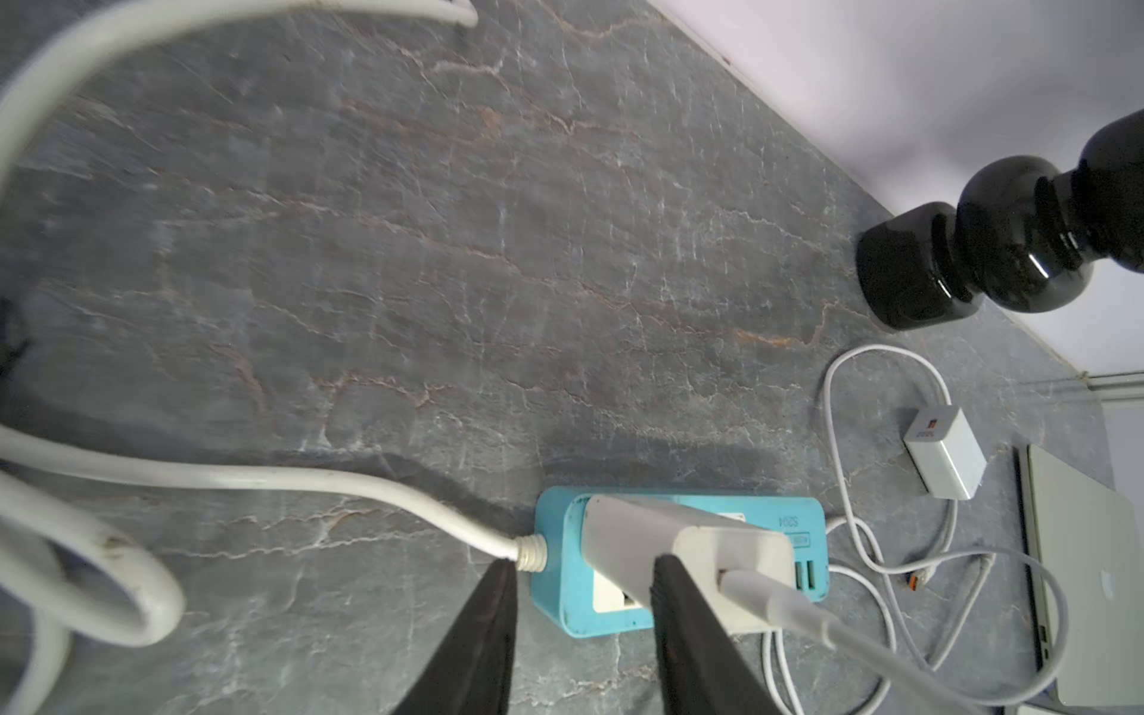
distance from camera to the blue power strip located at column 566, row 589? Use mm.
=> 155 millimetres.
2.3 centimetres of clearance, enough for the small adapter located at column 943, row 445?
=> No.
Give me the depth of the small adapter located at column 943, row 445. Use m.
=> 0.304 metres.
